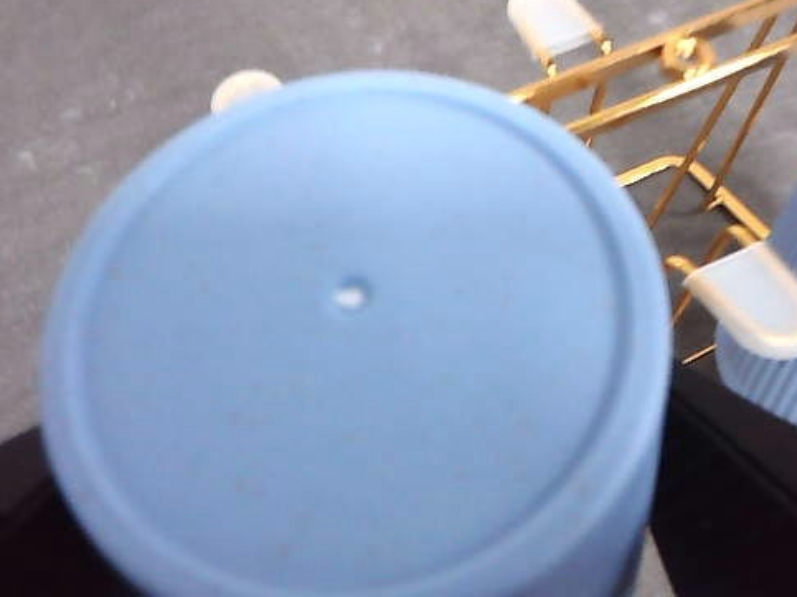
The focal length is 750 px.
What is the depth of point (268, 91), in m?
0.092
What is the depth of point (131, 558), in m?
0.065
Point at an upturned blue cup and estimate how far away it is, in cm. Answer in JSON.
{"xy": [353, 333], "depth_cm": 7.6}
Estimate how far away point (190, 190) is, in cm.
8.5
